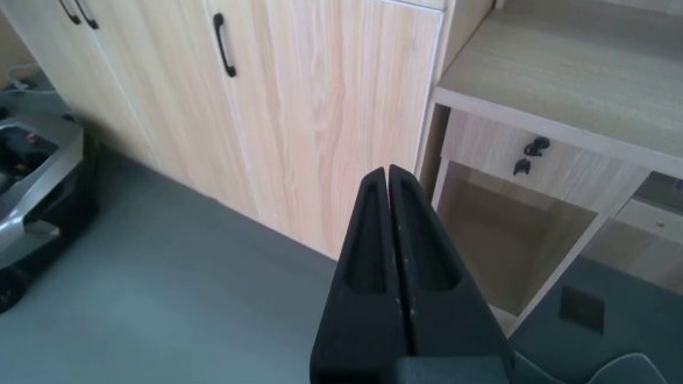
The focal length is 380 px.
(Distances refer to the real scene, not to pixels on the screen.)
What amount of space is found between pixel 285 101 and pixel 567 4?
611 millimetres

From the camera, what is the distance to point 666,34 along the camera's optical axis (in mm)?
699

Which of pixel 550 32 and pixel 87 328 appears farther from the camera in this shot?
pixel 87 328

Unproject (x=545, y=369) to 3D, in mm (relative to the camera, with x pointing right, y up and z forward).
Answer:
(547, -476, 997)

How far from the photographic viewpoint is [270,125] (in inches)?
32.53

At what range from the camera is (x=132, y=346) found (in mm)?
992

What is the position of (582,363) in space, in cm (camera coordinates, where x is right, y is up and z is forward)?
(65.1, -46.3, 100.1)

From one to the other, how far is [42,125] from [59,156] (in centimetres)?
14.6

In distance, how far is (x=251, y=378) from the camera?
0.937 meters

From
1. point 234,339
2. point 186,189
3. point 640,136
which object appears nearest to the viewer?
point 640,136

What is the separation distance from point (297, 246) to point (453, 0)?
837mm

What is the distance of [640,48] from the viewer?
26.20 inches

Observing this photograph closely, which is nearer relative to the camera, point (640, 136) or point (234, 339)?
point (640, 136)

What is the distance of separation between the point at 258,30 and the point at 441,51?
0.319 metres

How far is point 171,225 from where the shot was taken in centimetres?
122.7

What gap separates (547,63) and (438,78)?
0.204 meters

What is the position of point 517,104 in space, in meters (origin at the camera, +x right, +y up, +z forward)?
(0.264, 0.130, 0.564)

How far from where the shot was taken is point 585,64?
63.2 centimetres

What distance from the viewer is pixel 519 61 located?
638mm

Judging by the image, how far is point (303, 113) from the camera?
757mm

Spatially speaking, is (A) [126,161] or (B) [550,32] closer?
(B) [550,32]

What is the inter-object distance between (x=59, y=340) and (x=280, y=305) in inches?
22.80

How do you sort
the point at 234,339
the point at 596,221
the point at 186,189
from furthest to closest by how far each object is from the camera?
the point at 186,189 > the point at 234,339 > the point at 596,221
